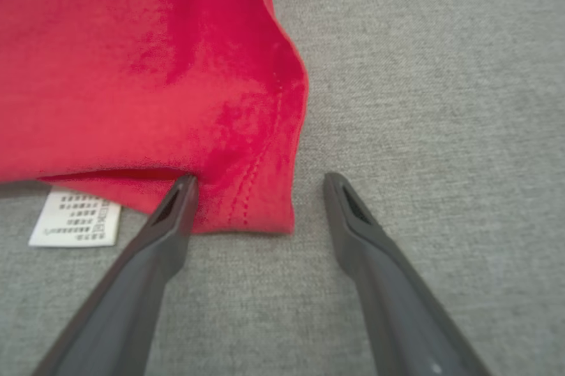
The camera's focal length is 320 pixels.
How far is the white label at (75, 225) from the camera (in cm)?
10.5
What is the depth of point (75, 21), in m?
0.128
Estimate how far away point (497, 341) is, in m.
0.077
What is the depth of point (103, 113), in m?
0.114
